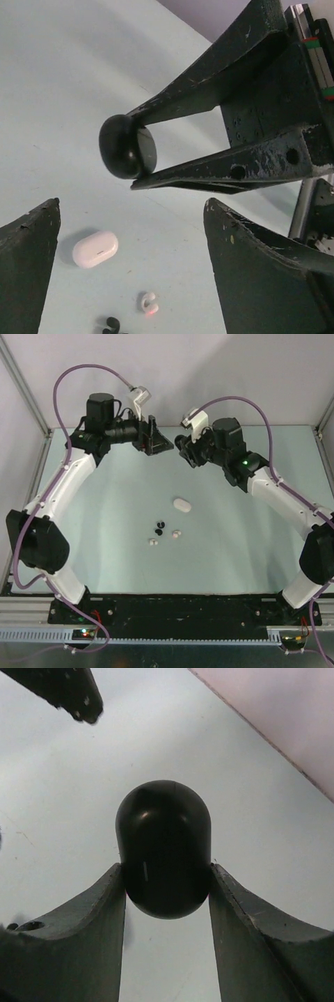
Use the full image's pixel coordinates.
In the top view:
[INFO] distance, fingertips to the black case seen at x=127, y=146: 0.039 m
[INFO] the white earbuds seen at x=147, y=302 along-axis offset from fingertips: 0.048 m
[INFO] the white earbuds seen at x=147, y=302 sideways correction: right 0.022 m
[INFO] fingers to the white case seen at x=95, y=249 forward along the gripper's axis: 0.099 m
[INFO] the white case seen at x=95, y=249 L-R distance from jaws: left 0.051 m
